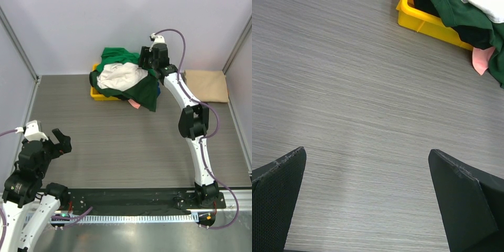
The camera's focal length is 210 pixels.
camera depth of the table at x=337, y=89: 0.401 meters
the spot at pixel x=373, y=124 observed depth: 0.405 meters
distance from the spot at pixel x=255, y=101 to the table at x=337, y=89: 0.145 meters
